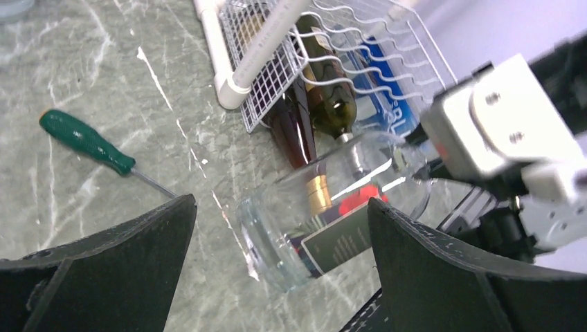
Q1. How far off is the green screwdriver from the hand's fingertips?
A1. 239mm

